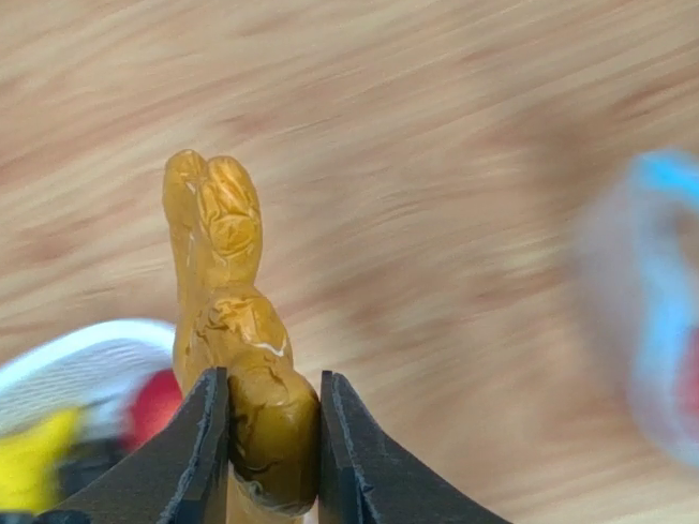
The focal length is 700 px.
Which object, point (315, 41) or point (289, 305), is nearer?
point (289, 305)

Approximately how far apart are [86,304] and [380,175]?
0.25 m

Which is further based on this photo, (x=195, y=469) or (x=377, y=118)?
(x=377, y=118)

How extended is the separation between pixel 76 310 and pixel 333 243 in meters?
0.21

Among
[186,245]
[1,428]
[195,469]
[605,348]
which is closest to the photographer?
[195,469]

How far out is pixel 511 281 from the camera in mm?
519

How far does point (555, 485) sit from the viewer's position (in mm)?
489

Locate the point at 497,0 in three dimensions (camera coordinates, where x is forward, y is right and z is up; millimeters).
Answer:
(563, 113, 202)

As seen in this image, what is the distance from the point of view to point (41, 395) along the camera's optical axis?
18.31 inches

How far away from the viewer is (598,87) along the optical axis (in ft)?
1.79

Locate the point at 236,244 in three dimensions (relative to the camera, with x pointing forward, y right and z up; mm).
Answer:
(156, -26, 4)

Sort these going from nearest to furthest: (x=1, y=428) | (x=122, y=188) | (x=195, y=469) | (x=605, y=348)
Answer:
(x=195, y=469)
(x=1, y=428)
(x=605, y=348)
(x=122, y=188)

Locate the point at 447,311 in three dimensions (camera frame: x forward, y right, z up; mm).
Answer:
(515, 70, -36)

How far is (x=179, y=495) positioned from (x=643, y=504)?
48.1cm

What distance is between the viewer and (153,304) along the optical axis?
0.52 meters

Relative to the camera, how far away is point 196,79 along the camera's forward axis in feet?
1.83

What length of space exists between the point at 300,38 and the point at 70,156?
0.21 meters

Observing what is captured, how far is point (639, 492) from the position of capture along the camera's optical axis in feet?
1.60

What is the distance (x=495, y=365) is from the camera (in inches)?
19.94

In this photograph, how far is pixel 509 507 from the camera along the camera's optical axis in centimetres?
48.6

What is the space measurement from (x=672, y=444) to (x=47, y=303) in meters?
0.47

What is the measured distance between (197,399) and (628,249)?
1.510 ft
